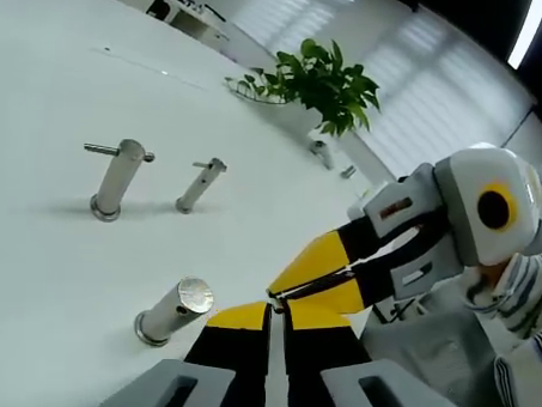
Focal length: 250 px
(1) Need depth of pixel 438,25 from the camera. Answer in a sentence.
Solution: The distance between the camera and pixel 438,25 comes out to 1.84 metres.
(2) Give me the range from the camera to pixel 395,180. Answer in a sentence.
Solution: Measured from the camera, pixel 395,180 is 2.21 metres away.
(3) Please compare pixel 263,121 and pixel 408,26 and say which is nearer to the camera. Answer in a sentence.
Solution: When pixel 263,121 and pixel 408,26 are compared by distance to the camera, the closer is pixel 263,121.
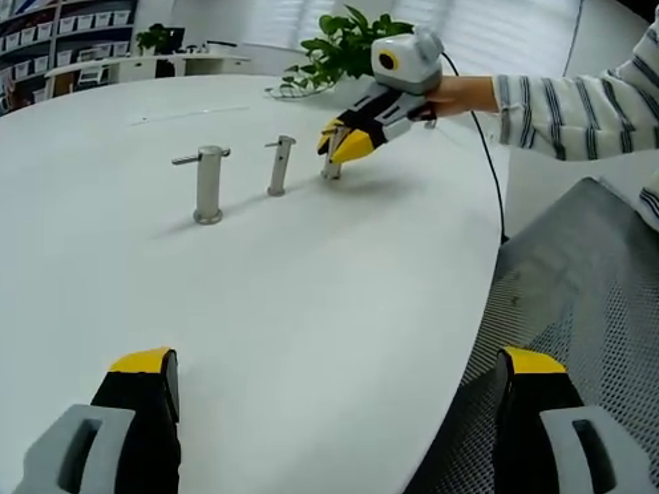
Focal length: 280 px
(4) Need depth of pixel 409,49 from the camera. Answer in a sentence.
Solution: The distance between the camera and pixel 409,49 comes out to 0.24 metres.
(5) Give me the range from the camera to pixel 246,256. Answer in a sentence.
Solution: Measured from the camera, pixel 246,256 is 0.21 metres away.
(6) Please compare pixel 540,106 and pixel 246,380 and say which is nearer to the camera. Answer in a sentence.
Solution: When pixel 540,106 and pixel 246,380 are compared by distance to the camera, the closer is pixel 246,380.
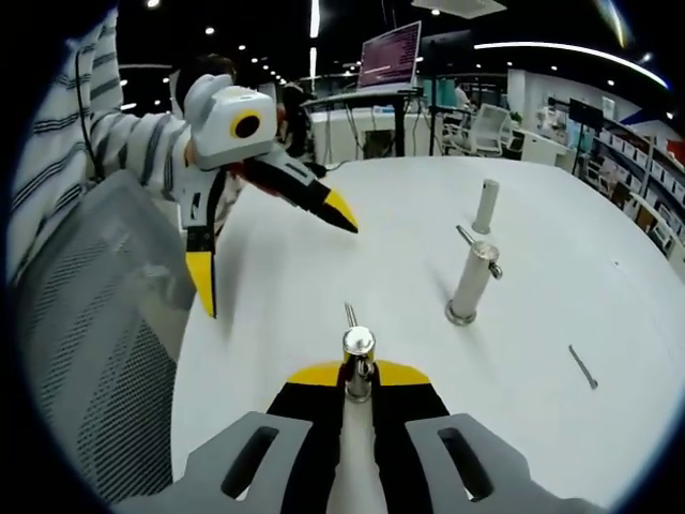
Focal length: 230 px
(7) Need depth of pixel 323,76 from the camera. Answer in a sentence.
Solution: The distance between the camera and pixel 323,76 comes out to 3.88 metres.
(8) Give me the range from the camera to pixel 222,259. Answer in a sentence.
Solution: Measured from the camera, pixel 222,259 is 0.24 metres away.
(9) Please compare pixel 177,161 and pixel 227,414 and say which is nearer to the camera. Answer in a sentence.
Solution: When pixel 177,161 and pixel 227,414 are compared by distance to the camera, the closer is pixel 227,414.
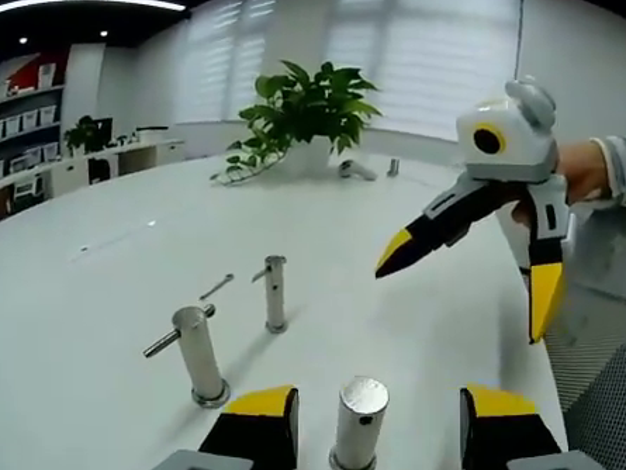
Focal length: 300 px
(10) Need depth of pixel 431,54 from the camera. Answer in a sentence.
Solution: The distance between the camera and pixel 431,54 comes out to 2.01 metres.
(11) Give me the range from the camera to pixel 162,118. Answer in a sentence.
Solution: Measured from the camera, pixel 162,118 is 3.69 metres away.
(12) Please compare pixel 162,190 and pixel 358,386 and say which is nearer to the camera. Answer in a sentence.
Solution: When pixel 162,190 and pixel 358,386 are compared by distance to the camera, the closer is pixel 358,386.
